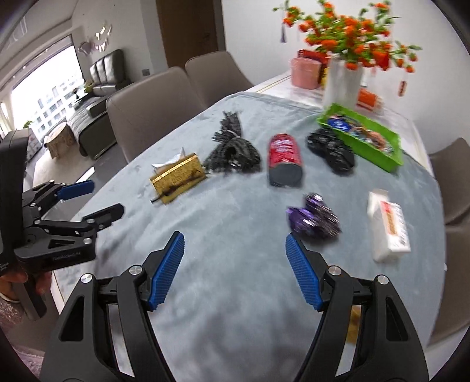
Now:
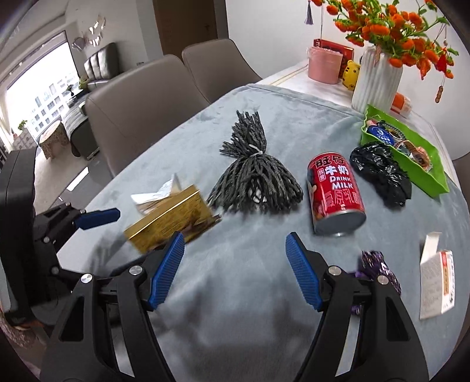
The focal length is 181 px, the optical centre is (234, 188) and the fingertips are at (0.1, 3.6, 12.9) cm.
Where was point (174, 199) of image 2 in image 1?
[181, 161]
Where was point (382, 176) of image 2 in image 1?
[326, 149]
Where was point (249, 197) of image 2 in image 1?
[228, 163]
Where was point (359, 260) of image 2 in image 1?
[303, 200]
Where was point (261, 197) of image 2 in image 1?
[237, 164]
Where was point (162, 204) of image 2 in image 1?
[174, 165]
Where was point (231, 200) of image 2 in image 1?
[217, 165]
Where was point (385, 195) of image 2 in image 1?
[332, 164]
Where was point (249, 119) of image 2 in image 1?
[231, 116]
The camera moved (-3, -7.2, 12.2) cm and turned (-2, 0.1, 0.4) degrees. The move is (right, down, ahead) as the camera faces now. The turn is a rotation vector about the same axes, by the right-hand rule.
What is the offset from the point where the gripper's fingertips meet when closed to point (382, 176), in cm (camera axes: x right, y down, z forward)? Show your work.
In image 1: (326, 149)
Lens distortion: too large to triangulate
Estimated depth ≈ 19.6 cm
Right of the camera ≈ 21.4 cm
Down from the camera ≈ -1.8 cm
Offset = (right, down, depth) − fingertips = (21.4, -1.8, 19.6) − (0.1, 3.6, 12.9) = (21.3, -5.4, 6.7) cm
Would the fingertips close on that exact spot? no
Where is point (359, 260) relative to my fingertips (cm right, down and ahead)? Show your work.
In image 1: (303, 200)
Lens distortion: too large to triangulate
Estimated depth ≈ 16.6 cm
Right of the camera ≈ 15.1 cm
Down from the camera ≈ 8.6 cm
Offset = (right, down, depth) − fingertips = (15.1, 8.6, 16.6) − (0.1, 3.6, 12.9) = (15.0, 5.0, 3.7) cm
Would the fingertips close on that exact spot? no
